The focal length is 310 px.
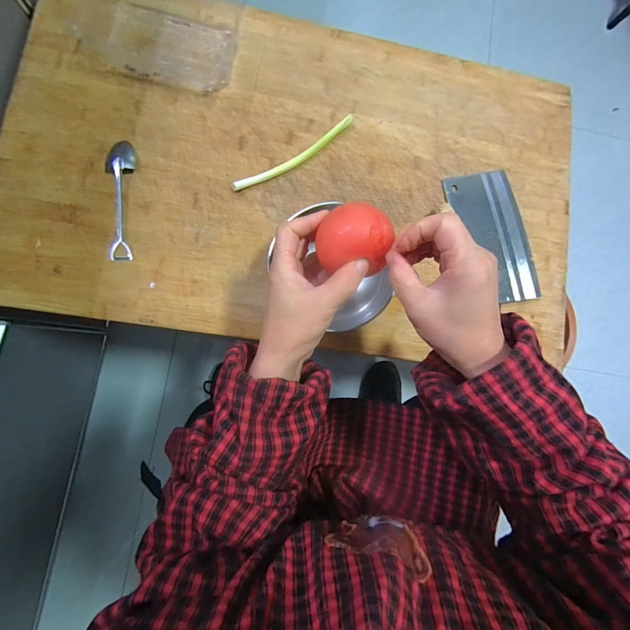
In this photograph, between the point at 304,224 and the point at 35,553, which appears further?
the point at 35,553

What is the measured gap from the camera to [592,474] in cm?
22.2

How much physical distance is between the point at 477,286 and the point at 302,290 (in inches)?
4.98

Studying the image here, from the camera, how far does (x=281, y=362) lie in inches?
10.00

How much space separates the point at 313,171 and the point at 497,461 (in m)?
0.384

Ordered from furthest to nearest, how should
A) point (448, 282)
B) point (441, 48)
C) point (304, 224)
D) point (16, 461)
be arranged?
point (441, 48)
point (16, 461)
point (304, 224)
point (448, 282)

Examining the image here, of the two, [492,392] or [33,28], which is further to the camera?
[33,28]

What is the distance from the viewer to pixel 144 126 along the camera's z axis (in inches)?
15.76

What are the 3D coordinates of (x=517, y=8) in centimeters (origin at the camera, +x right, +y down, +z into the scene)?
(75.9, -115.0, 117.1)

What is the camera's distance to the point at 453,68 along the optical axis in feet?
1.534

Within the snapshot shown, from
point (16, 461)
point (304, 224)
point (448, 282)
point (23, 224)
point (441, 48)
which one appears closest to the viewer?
point (448, 282)

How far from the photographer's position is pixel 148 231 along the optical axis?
15.06 inches

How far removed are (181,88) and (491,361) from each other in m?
0.483

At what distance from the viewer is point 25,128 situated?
1.248 feet

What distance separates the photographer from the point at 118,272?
0.373 m

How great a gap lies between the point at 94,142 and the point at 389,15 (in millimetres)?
1176

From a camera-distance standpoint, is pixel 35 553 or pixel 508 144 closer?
pixel 508 144

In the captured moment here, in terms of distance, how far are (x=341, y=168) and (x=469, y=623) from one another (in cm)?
45.5

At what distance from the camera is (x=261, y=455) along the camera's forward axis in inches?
9.51

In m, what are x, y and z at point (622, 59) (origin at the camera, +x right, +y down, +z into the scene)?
(1.142, -0.949, 1.159)

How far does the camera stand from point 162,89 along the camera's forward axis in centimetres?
40.7

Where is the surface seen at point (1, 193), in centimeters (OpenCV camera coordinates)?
(-36.6, -14.2, 36.5)

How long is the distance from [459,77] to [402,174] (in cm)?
18.8
